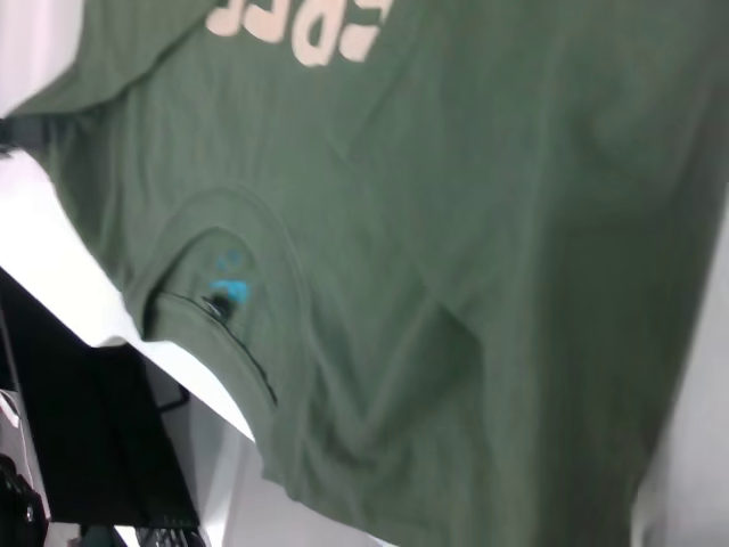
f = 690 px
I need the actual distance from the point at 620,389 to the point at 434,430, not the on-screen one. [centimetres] roughly 7.6 centimetres
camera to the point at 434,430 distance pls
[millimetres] roughly 242 millimetres
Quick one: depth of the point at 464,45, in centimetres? roughly 23.2 centimetres
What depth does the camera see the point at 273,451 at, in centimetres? roughly 31.3 centimetres
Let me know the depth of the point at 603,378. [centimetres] roughly 18.5 centimetres
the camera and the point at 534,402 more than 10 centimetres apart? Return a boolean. true
